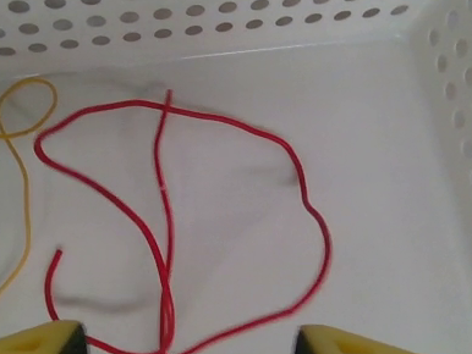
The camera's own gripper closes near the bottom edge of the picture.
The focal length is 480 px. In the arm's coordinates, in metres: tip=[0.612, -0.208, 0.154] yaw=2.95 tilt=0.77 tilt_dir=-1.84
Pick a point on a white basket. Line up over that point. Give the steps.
White basket: at (418, 76)
Spot straight below the gripper: (167, 333)
Offset right in the picture ≈ 0.124 m
Offset up in the picture ≈ 0.126 m
Picture right, in the arm's axes = (cos(yaw), sin(yaw)) = (cos(2.95), sin(2.95)) = (-0.982, 0.190)
Picture up, in the arm's axes = (-sin(yaw), cos(yaw)) = (-0.190, -0.982)
Move = offset right · picture right + offset up · picture up = 0.124 · (-0.982, 0.190) + 0.126 · (-0.190, -0.982) = (-0.146, -0.100) m
Goal = tip + move = (0.612, -0.208) + (-0.146, -0.100) = (0.466, -0.308) m
Distance to move = √((-0.146)² + (-0.100)²) = 0.177 m
Lined up already (within 0.02 m)? 0.177 ≥ 0.02, so no
